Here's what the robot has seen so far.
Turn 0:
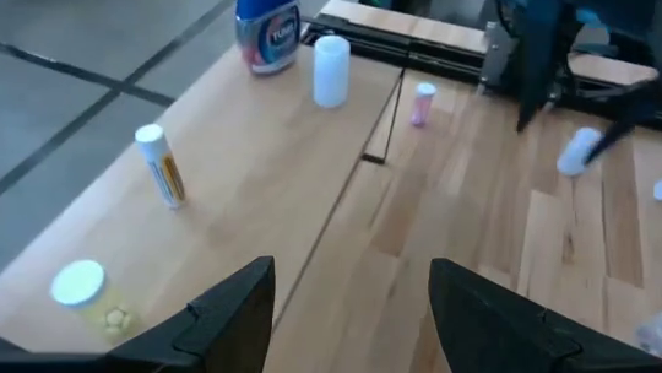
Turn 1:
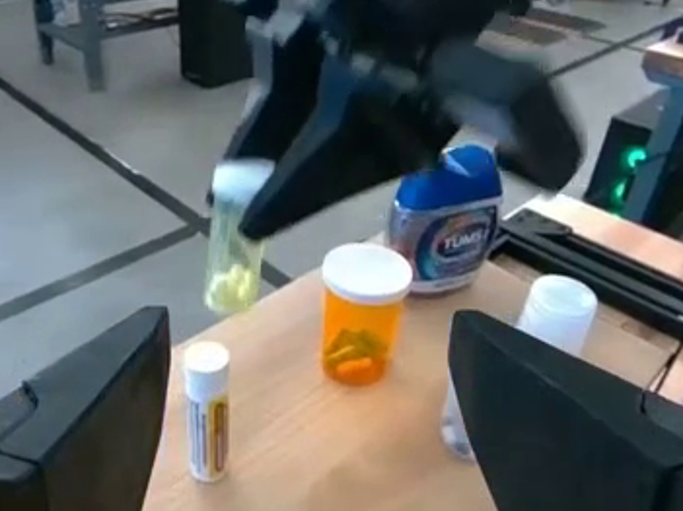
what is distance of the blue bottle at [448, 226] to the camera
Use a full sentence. The depth of the blue bottle at [448, 226] is 14.8 inches.
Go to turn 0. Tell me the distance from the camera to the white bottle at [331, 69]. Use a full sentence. The camera's distance to the white bottle at [331, 69] comes out to 14.3 inches.
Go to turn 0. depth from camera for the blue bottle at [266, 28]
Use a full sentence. The photo places the blue bottle at [266, 28] at a depth of 15.2 inches.
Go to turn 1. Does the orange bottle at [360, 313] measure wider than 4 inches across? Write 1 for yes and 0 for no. 0
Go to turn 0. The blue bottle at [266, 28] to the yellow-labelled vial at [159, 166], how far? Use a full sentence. The distance from the blue bottle at [266, 28] to the yellow-labelled vial at [159, 166] is 7.5 inches.
